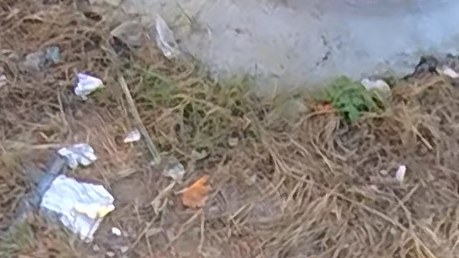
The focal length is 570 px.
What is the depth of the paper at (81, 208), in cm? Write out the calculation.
Edges: (51, 182), (102, 219)
Actual size ≈ 12.1 cm
Size in pixels = √((102 − 51)² + (219 − 182)²) = 63 px
Depth = focal length × actual size / size in pixels = 570 × 12.1 / 63 = 109.5 cm
